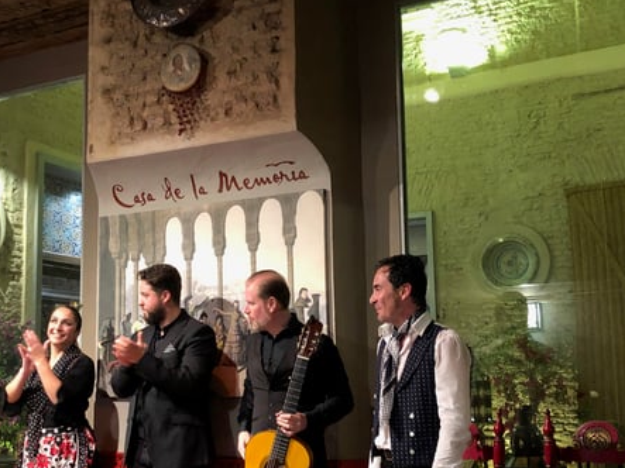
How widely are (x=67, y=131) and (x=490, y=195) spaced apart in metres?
2.75

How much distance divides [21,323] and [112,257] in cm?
142

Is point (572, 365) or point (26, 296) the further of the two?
point (26, 296)

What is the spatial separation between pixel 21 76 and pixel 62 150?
0.55 meters

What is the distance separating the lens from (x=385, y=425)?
326 centimetres

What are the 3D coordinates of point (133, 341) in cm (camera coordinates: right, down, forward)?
(-82, 50, 399)

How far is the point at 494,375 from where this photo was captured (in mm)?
4473

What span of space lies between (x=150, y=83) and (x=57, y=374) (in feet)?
5.08

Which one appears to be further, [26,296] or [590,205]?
[26,296]

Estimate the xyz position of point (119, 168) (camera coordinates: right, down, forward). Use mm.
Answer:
(-1021, -347, 4611)

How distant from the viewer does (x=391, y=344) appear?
336cm

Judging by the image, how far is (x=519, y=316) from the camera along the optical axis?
180 inches

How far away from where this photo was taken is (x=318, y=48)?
14.3ft

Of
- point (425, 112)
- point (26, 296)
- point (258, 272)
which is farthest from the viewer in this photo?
point (26, 296)

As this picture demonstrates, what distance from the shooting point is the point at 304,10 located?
4292 mm

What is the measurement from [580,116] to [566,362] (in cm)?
126

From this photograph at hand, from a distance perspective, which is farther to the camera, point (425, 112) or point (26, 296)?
point (26, 296)

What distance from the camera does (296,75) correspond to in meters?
4.16

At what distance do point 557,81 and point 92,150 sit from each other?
8.16 feet

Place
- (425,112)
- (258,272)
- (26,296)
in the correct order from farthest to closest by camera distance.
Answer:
(26,296) > (425,112) > (258,272)

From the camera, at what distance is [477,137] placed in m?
4.95

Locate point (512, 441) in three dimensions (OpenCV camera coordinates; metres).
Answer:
(0.96, 1.00, 4.31)

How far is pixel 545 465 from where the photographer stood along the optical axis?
3860 mm
